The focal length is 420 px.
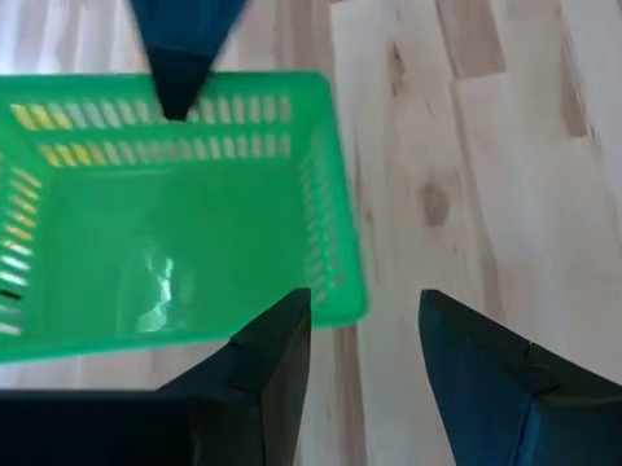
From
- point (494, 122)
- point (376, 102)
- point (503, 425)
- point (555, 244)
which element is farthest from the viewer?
point (376, 102)

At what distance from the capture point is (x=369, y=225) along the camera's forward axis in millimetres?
316

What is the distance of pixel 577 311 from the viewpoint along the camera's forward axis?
26.1cm

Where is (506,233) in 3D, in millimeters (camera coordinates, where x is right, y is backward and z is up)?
(137, -287, -1)

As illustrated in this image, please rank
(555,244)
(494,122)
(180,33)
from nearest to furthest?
(180,33), (555,244), (494,122)

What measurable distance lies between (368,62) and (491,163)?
0.138 meters

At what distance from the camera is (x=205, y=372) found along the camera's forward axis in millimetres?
64

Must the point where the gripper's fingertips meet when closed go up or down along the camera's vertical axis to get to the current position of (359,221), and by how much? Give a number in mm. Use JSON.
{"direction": "up", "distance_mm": 28}

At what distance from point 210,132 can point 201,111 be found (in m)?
0.016

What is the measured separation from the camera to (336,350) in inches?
11.68

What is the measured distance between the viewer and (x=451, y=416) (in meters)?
0.084

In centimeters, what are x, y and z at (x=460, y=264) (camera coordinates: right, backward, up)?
(10.6, -28.9, -2.2)

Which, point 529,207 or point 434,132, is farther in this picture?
point 434,132

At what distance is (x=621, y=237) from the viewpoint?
0.266m

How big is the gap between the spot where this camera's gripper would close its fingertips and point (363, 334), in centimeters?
19.4

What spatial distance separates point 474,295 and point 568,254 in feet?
0.223

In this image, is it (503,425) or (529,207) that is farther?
(529,207)

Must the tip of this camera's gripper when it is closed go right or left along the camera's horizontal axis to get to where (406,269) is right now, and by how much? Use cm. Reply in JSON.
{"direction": "right", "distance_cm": 5.2}

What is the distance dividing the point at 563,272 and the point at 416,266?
0.097 m

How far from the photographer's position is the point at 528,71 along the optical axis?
0.316 m

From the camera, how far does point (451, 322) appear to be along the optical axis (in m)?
0.083

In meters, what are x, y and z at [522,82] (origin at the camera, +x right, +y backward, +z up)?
(0.164, -0.315, 0.117)

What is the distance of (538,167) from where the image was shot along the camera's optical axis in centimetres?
29.4

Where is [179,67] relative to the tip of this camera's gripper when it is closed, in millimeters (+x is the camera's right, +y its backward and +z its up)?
(-72, -73, 90)

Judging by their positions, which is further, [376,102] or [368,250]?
[376,102]

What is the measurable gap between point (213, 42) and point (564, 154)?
0.253m

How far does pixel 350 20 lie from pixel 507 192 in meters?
0.210
